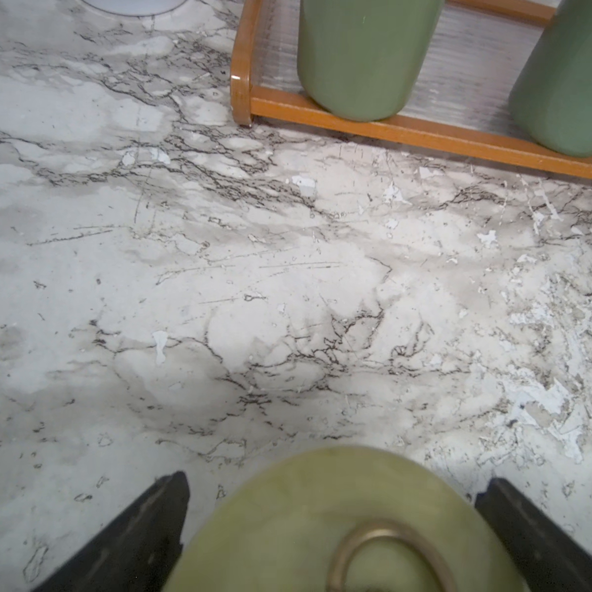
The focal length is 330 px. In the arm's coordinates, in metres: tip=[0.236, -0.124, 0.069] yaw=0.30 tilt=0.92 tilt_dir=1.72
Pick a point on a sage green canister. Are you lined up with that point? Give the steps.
Sage green canister: at (361, 40)
Going straight down, the gripper lands at: (304, 482)
Error right in the picture: about 0.015 m
Error up in the picture: about 0.183 m
Picture right, in the arm's axes = (cos(yaw), sin(yaw)) = (cos(0.30), sin(0.30)) = (0.955, 0.296)
Picture up, in the arm's axes = (-sin(yaw), cos(yaw)) = (-0.296, 0.955)
Move = error right * picture right + error up * picture up = 0.015 * (0.955, 0.296) + 0.183 * (-0.296, 0.955) = (-0.040, 0.179) m
Target = tip + move = (0.236, -0.124) + (-0.040, 0.179) = (0.196, 0.055) m
Distance to move = sqrt((-0.040)^2 + 0.179^2) = 0.183 m
Lined up (within 0.02 m)? 0.183 >= 0.02, so no
